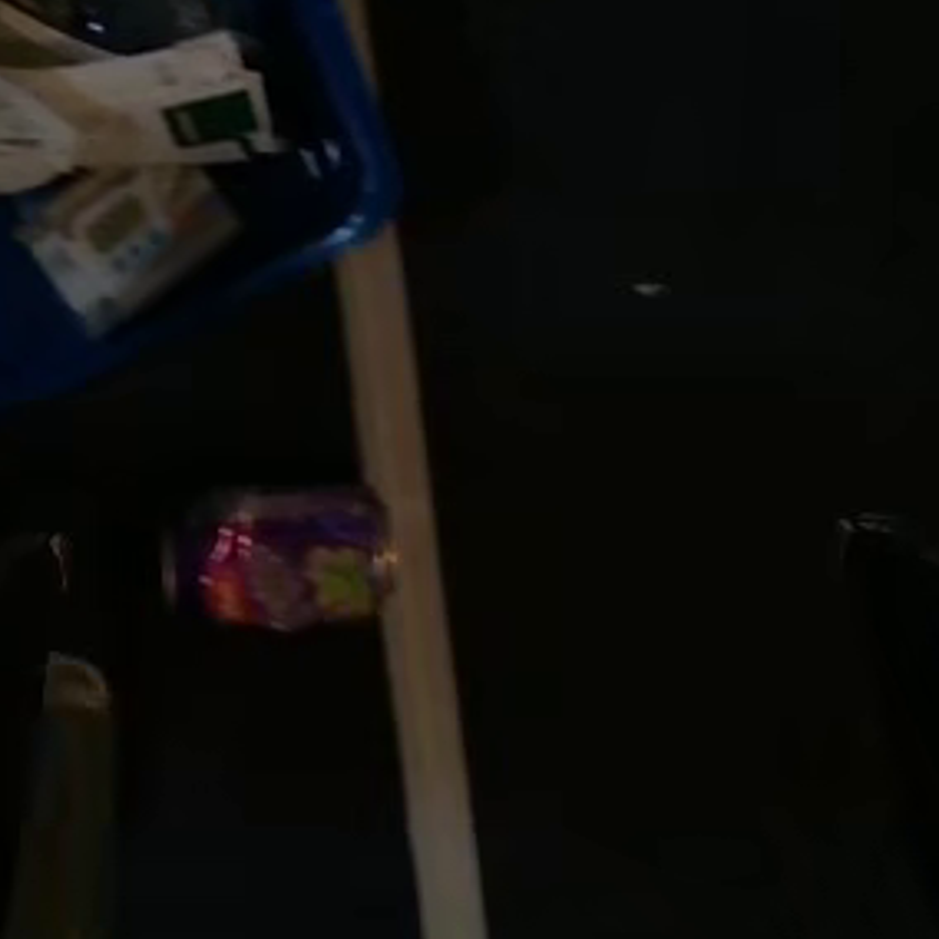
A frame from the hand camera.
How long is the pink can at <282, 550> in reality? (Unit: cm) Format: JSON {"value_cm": 9.2}
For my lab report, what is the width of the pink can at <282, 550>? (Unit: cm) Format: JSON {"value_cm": 5.6}
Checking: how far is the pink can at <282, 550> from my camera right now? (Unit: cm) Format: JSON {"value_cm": 53.5}
